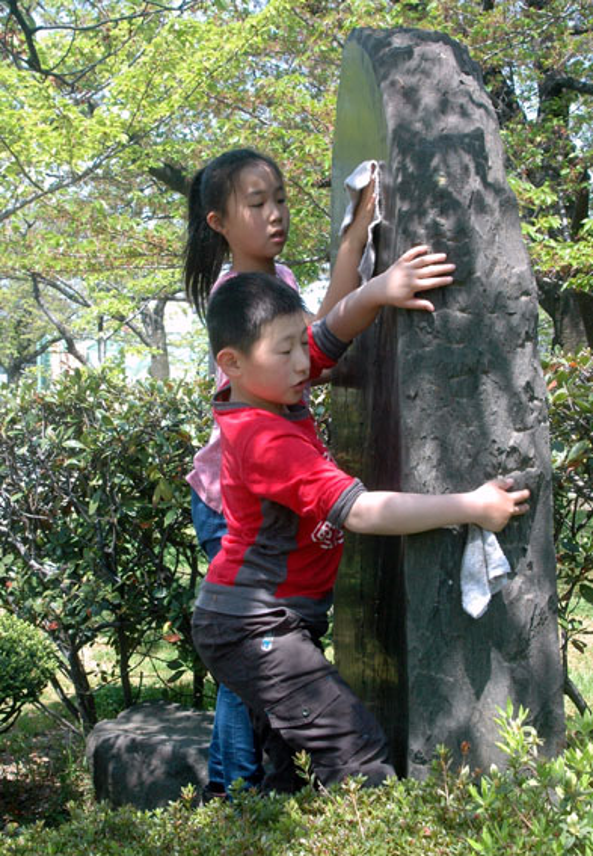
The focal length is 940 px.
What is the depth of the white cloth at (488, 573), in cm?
215.2
